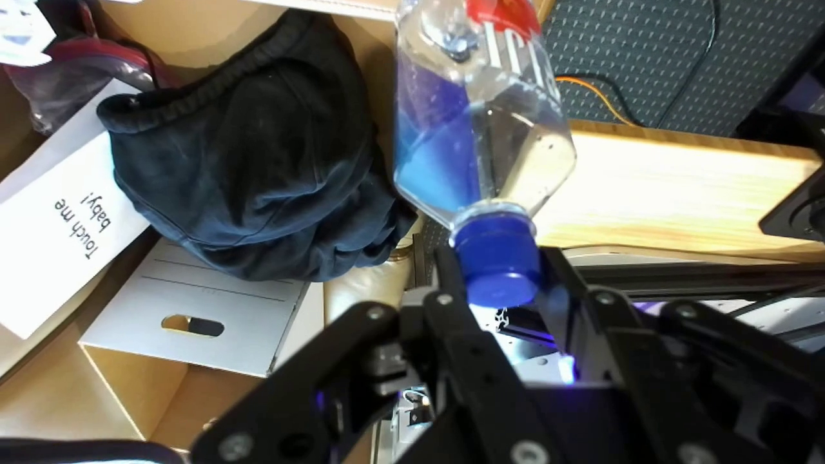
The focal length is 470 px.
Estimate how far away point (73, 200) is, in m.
0.596
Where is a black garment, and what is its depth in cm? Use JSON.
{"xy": [257, 154], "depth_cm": 56.0}
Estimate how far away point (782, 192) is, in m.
0.395
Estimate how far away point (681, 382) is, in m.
0.088
